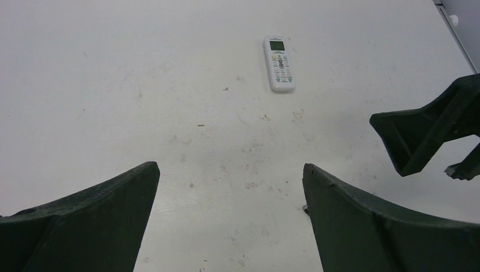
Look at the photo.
* **gripper opening for the remote:** 5 centimeters
* **depth reading for the remote:** 50 centimeters
